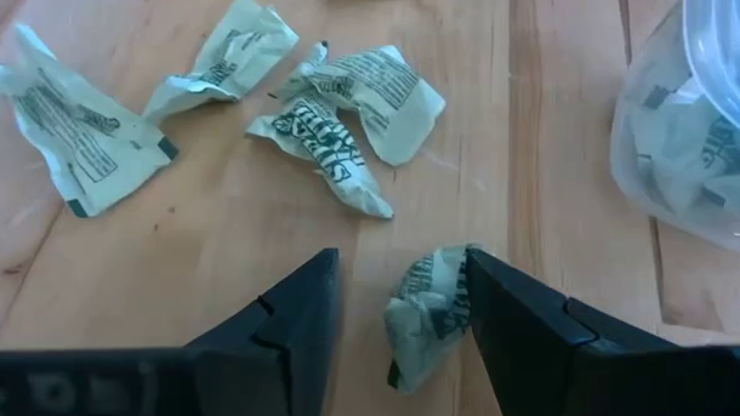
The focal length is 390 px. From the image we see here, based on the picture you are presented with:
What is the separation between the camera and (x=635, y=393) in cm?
4.8

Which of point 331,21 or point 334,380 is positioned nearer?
point 334,380

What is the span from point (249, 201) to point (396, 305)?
0.053m

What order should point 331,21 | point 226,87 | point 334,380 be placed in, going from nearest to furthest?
point 334,380, point 226,87, point 331,21

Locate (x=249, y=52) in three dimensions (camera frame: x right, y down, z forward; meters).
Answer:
(-0.039, -0.050, 0.126)

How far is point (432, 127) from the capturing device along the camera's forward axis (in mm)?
125

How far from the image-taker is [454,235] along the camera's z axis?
0.117 m

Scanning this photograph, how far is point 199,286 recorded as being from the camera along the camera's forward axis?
0.112 metres

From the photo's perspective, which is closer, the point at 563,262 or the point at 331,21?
the point at 563,262

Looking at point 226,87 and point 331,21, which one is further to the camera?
point 331,21

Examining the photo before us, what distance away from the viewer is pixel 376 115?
12.0 cm

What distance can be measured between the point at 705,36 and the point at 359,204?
0.086 meters

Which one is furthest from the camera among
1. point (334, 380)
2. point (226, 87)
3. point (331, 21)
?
point (331, 21)

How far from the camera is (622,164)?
0.403ft

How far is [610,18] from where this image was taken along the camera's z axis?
0.493 ft

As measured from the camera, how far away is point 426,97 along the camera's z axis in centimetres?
12.5

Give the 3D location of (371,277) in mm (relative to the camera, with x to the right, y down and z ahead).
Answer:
(1, 20, 113)

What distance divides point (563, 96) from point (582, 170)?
0.094 feet

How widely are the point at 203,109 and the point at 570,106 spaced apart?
0.124 m

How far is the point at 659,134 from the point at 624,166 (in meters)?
0.013

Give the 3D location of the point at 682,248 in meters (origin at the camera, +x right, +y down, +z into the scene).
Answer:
(0.094, 0.012, 0.118)

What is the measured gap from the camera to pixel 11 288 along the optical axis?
4.31 inches

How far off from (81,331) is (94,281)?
13 millimetres
